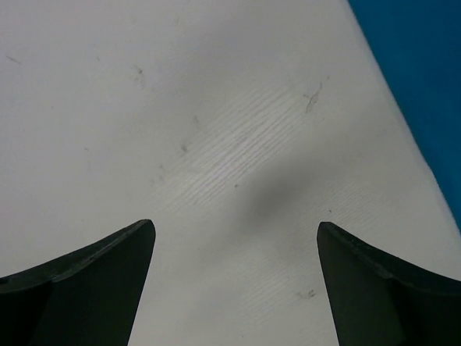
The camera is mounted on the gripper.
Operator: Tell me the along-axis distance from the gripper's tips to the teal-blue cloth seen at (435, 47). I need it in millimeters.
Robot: 181
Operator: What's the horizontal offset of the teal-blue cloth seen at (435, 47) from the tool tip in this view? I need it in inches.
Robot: right: 6.6
